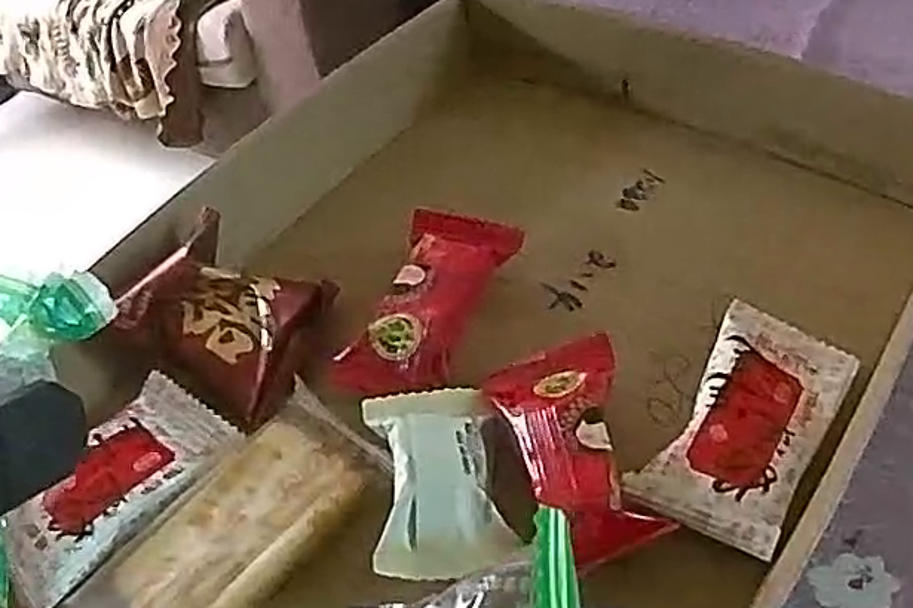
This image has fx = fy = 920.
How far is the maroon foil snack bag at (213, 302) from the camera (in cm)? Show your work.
Physical size ≈ 4.9 cm
Edge pixels: (161, 264), (299, 365)
Apparent size = √((299 − 161)² + (365 − 264)²) = 171 px
Distance from the camera = focal length × physical size / apparent size = 920 × 4.9 / 171 = 26.4 cm
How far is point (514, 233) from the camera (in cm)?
27.0
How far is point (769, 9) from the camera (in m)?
0.37
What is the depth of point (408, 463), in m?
0.21
